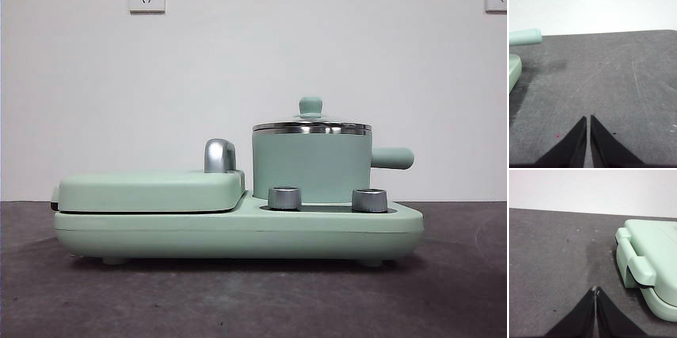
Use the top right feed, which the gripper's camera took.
The counter at (x=613, y=77) lies at roughly 0.395 m from the camera.
Measured from the camera, pixel (x=525, y=34) is 0.306 m away.
Out of pixel (x=515, y=93) and pixel (x=602, y=52), closest to the camera is pixel (x=515, y=93).
Straight-line distance, the counter at (x=613, y=77) to pixel (x=525, y=34): 0.219 m.
In the depth comparison of pixel (x=575, y=111) and pixel (x=671, y=27), the closer one is pixel (x=575, y=111).
